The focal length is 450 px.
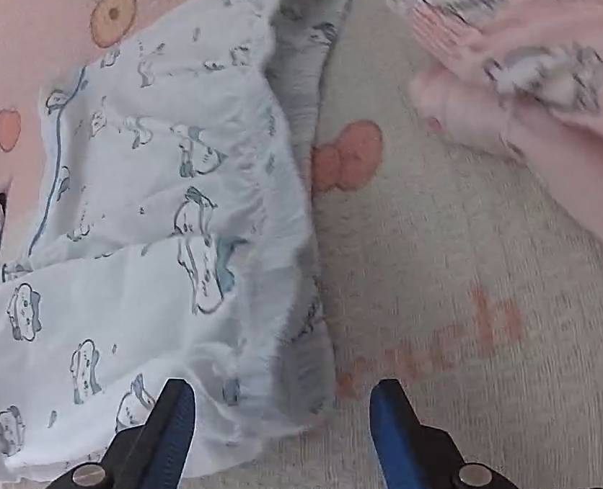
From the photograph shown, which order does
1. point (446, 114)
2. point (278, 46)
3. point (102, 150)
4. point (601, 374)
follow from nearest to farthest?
point (601, 374)
point (446, 114)
point (278, 46)
point (102, 150)

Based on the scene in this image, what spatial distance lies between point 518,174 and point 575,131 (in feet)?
0.094

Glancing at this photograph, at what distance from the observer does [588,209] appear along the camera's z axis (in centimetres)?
10.6

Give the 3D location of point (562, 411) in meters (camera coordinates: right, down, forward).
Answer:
(0.074, 0.046, 0.103)

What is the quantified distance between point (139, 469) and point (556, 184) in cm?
12.9

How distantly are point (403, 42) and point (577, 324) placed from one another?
135 millimetres

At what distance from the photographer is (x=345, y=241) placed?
0.166 m

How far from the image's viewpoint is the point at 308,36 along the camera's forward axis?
0.213m

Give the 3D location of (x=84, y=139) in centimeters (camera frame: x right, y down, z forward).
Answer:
(-17.8, -8.8, 32.9)

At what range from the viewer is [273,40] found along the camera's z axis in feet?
0.691

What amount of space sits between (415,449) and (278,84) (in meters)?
0.176

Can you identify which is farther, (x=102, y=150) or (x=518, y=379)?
(x=102, y=150)

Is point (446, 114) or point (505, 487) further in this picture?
point (446, 114)

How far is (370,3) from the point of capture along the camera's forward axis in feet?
0.654

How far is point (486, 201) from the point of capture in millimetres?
137

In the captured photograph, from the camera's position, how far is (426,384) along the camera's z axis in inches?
5.12

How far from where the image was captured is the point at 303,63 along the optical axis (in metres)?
0.207

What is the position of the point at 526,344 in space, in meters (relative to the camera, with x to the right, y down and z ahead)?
(0.066, 0.029, 0.116)

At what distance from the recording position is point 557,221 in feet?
0.398

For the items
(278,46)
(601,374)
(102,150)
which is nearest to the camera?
(601,374)

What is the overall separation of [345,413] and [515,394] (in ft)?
0.189

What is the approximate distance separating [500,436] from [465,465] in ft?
0.139

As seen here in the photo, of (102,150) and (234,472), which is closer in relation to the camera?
(234,472)
